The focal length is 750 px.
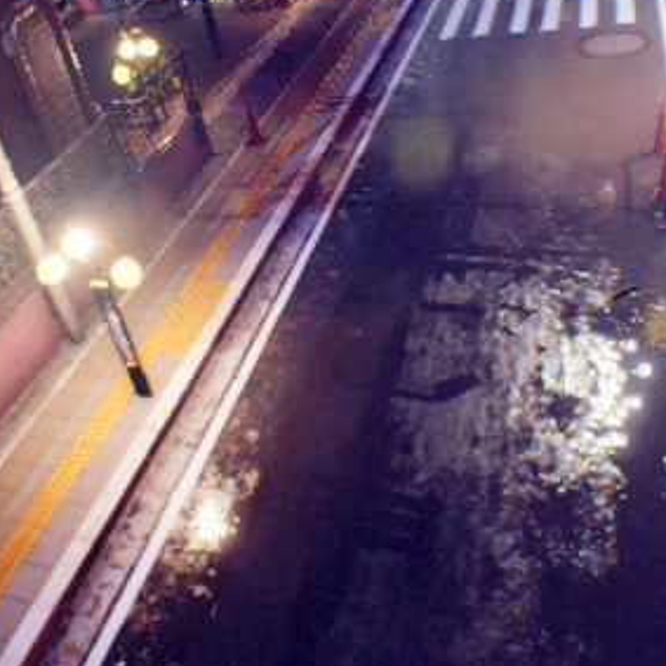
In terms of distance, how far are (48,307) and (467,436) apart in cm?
547

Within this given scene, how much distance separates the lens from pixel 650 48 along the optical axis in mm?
14220

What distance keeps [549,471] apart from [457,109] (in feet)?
26.7

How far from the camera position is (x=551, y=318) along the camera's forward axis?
9.19 metres

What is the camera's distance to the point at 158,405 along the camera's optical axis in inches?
350

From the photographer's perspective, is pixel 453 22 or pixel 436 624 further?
pixel 453 22

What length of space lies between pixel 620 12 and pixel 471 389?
37.6ft

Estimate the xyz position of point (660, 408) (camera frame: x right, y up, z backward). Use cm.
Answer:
(321, -66, -801)

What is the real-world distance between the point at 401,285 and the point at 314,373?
183 centimetres

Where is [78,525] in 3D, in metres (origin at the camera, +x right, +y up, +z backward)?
(-2.56, -1.85, -7.84)

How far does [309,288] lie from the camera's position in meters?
10.4

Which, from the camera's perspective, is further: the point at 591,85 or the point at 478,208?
the point at 591,85

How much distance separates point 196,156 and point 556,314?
6.87 metres

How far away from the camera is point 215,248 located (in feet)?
36.7

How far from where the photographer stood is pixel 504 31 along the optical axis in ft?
53.1

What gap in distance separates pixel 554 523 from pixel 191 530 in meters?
3.40

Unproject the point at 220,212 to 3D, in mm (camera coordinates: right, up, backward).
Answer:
(-1847, 1987, -11972)

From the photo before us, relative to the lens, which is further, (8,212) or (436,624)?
(8,212)

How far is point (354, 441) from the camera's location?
8.33m

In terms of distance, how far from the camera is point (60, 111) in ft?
37.9

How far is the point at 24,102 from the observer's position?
1078cm

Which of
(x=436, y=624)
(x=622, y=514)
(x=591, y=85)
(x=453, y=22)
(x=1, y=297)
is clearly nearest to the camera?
(x=436, y=624)

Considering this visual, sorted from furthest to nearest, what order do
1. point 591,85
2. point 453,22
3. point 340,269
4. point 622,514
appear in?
point 453,22 > point 591,85 > point 340,269 > point 622,514
